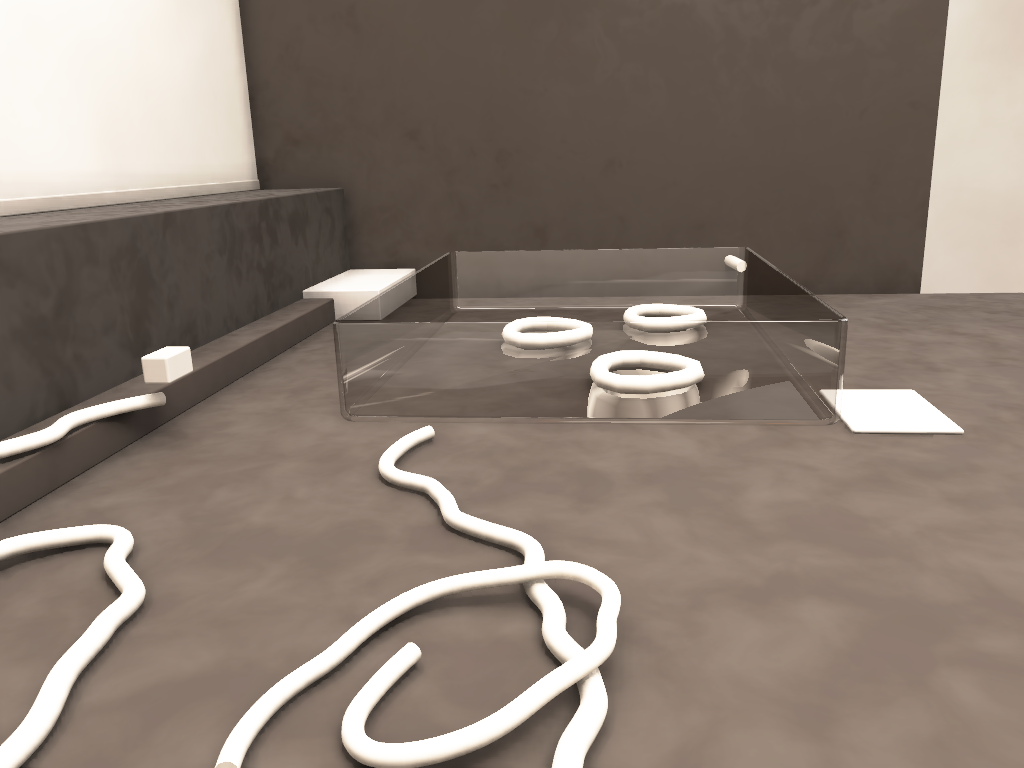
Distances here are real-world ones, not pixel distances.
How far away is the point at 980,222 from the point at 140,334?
205.9cm

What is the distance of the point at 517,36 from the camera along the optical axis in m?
1.142

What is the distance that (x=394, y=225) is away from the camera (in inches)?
48.46

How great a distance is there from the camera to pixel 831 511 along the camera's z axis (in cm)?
46.9

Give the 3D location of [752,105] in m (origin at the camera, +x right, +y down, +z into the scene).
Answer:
(0.325, -0.377, 1.130)

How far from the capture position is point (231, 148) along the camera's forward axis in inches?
45.35

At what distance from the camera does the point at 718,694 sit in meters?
0.315

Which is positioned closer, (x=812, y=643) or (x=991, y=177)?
(x=812, y=643)

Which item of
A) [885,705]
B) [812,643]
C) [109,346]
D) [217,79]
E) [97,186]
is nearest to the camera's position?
[885,705]

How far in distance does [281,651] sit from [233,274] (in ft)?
1.968

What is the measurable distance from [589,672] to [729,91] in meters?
0.996

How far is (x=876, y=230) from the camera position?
1154 millimetres

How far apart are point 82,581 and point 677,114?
97.1 centimetres

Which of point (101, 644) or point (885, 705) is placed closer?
point (885, 705)

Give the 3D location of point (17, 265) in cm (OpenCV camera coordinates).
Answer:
(-32.9, -7.9, 55.6)

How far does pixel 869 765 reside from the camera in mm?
277

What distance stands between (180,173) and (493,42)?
45.3 cm

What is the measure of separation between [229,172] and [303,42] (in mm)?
215

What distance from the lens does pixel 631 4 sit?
1.114m

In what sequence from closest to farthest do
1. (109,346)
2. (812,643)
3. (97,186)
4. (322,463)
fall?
(812,643), (322,463), (109,346), (97,186)

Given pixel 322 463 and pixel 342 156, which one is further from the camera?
pixel 342 156

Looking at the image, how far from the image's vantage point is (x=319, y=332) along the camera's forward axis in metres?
1.004

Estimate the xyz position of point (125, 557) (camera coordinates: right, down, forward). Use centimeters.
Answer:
(-19.8, 8.9, 42.9)
